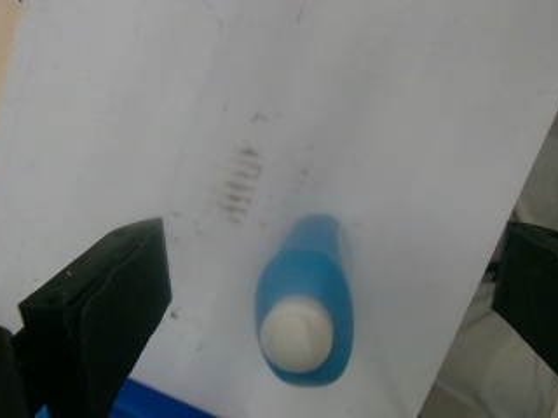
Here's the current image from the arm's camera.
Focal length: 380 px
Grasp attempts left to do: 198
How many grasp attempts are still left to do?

There are 198 grasp attempts left to do.

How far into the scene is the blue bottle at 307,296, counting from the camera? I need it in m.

0.177 m

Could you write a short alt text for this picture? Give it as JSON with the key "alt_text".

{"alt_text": "A blue bottle with a white cap on a smudged white surface, seen between two dark gripper jaws"}

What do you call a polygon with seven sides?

A heptagon

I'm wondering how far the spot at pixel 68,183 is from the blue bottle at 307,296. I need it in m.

0.318 m

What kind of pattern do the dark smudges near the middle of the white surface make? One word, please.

Stripes

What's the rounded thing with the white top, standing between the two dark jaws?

A blue bottle

